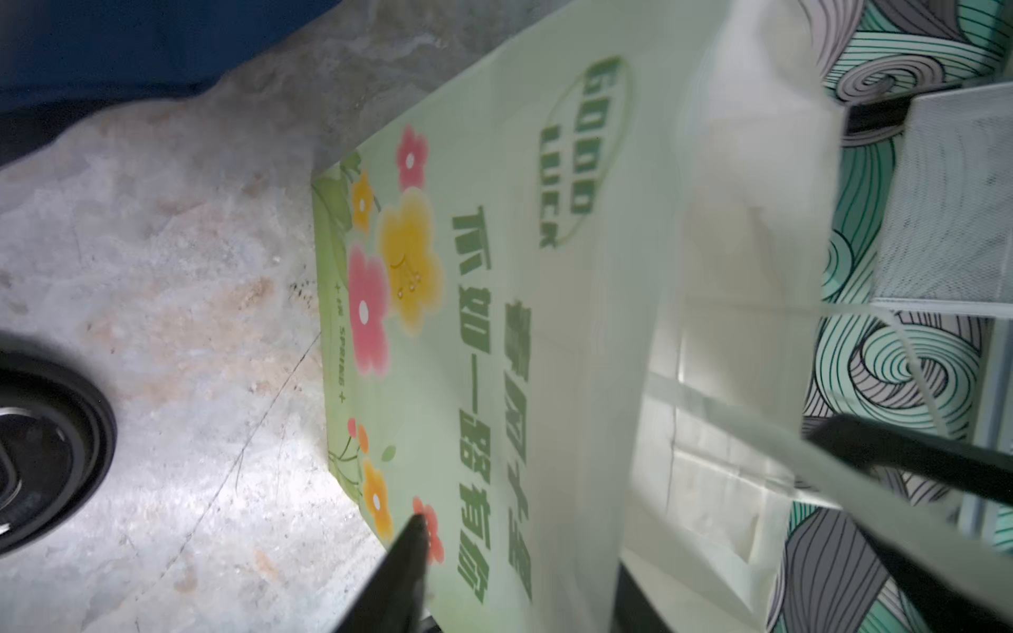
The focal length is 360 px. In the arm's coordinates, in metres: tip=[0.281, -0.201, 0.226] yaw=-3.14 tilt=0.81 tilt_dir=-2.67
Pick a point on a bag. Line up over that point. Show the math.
Bag: pixel (493, 328)
Going straight down, the gripper lands at: (282, 371)
Error right in the image ≈ 0.014 m
Error up in the image ≈ 0.047 m
Image right, in the arm's axes = (cos(yaw), sin(yaw)) = (cos(-3.14), sin(-3.14)) = (-1.000, -0.002)
Image up, in the arm's axes = (-sin(yaw), cos(yaw)) = (0.002, -1.000)
Move = error right × image right + error up × image up = 0.014 × (-1.000, -0.002) + 0.047 × (0.002, -1.000) = (-0.014, -0.047) m
New position = tip + move = (0.281, -0.201) + (-0.014, -0.047) = (0.267, -0.248) m
Distance to move = √((-0.014)² + (-0.047)²) = 0.049 m
Lined up already (within 0.02 m)? 0.049 ≥ 0.02, so no
